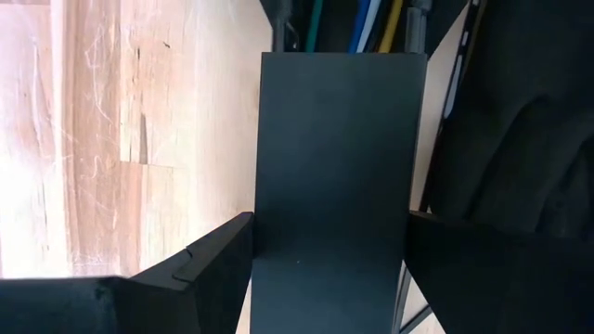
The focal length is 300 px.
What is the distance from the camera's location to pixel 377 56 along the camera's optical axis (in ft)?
0.29

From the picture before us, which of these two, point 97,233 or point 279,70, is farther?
point 97,233

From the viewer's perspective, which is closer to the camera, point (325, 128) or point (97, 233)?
point (325, 128)

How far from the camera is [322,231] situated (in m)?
0.10

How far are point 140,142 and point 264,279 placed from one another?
0.357ft

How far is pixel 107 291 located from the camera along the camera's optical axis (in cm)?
3.3

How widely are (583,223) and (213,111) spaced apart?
6.57 inches

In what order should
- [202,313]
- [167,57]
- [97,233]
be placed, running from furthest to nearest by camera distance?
[97,233]
[167,57]
[202,313]

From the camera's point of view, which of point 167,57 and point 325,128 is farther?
point 167,57

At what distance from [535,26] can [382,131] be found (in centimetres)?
8.0

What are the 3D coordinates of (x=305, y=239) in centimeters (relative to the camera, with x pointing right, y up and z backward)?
(0.3, -2.3, -9.9)

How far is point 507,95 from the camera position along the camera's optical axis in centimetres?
11.5

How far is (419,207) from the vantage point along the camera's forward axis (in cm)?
14.1

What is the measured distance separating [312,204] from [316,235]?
0.034ft

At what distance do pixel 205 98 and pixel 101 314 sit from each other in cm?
13.3

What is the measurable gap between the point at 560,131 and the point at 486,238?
81mm

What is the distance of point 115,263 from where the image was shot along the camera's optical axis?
17.6 cm

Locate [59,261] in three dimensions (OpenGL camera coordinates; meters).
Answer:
(-0.146, -0.055, -0.183)

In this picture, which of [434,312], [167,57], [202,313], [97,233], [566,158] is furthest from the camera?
[97,233]

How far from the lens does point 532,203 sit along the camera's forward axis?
0.12m

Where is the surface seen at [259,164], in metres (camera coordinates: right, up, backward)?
(-0.012, 0.002, -0.099)

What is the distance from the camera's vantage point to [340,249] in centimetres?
9.8

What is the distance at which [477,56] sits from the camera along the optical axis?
0.12m
